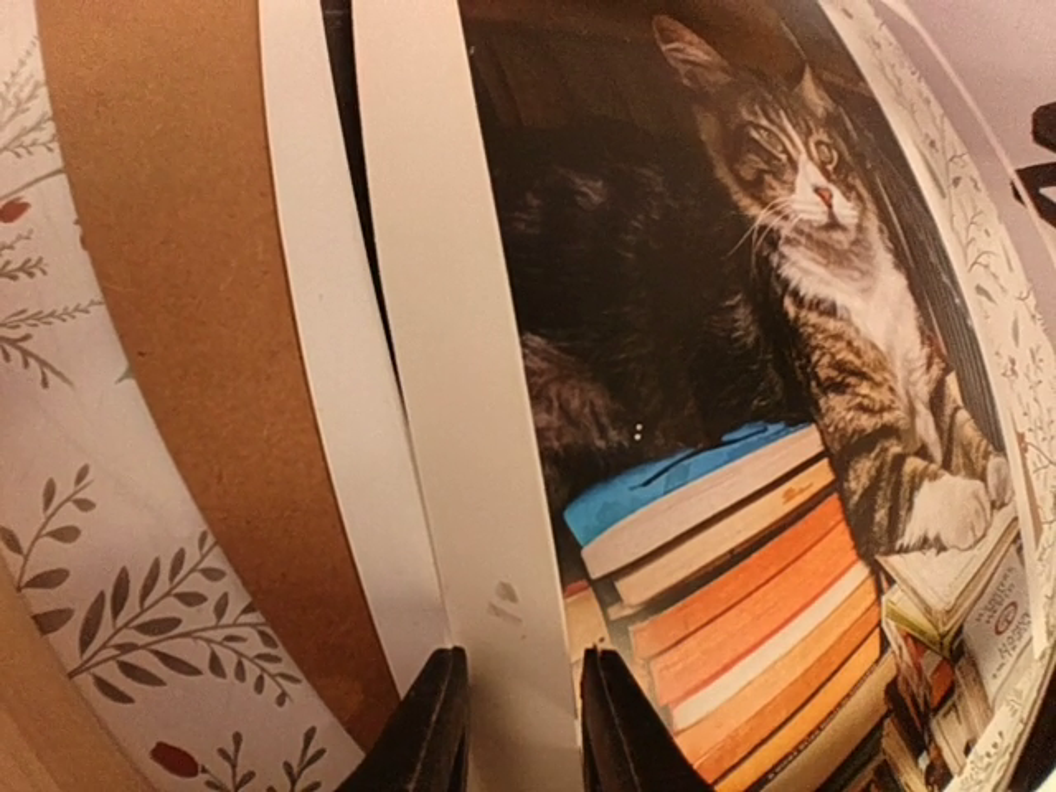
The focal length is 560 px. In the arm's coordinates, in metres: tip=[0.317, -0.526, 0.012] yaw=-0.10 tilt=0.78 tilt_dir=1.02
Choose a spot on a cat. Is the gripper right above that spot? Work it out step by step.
Cat: pixel (702, 296)
Where the gripper would land: (516, 667)
Error right in the picture ≈ 0.051 m
Error up in the picture ≈ 0.084 m
Picture right, in the arm's axes = (cos(yaw), sin(yaw)) = (cos(-0.10), sin(-0.10)) = (0.995, -0.100)
Picture up, in the arm's axes = (-sin(yaw), cos(yaw)) = (0.100, 0.995)
Move = error right × picture right + error up × picture up = 0.051 × (0.995, -0.100) + 0.084 × (0.100, 0.995) = (0.059, 0.078) m
Goal = tip + move = (0.317, -0.526) + (0.059, 0.078) = (0.376, -0.448) m
Length of the move = √(0.059² + 0.078²) = 0.098 m
Lined up (within 0.02 m)? 0.098 ≥ 0.02, so no
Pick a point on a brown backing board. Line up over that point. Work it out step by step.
Brown backing board: pixel (155, 81)
Where the gripper would land: (516, 667)
Error right in the picture ≈ -0.088 m
Error up in the picture ≈ 0.120 m
Picture right, in the arm's axes = (cos(yaw), sin(yaw)) = (cos(-0.10), sin(-0.10)) = (0.995, -0.100)
Picture up, in the arm's axes = (-sin(yaw), cos(yaw)) = (0.100, 0.995)
Move = error right × picture right + error up × picture up = -0.088 × (0.995, -0.100) + 0.120 × (0.100, 0.995) = (-0.076, 0.128) m
Goal = tip + move = (0.317, -0.526) + (-0.076, 0.128) = (0.241, -0.398) m
Length of the move = √((-0.076)² + 0.128²) = 0.149 m
Lined up before the move (within 0.02 m)? 0.149 ≥ 0.02, so no
